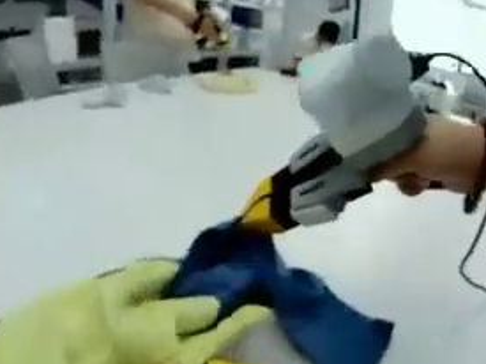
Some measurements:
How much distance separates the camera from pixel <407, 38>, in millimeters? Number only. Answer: 4773
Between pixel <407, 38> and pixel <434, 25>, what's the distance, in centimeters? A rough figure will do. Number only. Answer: 47
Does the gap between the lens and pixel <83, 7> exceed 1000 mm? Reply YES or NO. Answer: YES
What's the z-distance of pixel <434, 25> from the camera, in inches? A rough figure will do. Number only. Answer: 179
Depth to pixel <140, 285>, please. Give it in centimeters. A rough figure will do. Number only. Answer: 25
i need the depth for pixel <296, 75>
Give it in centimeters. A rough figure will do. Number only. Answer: 190
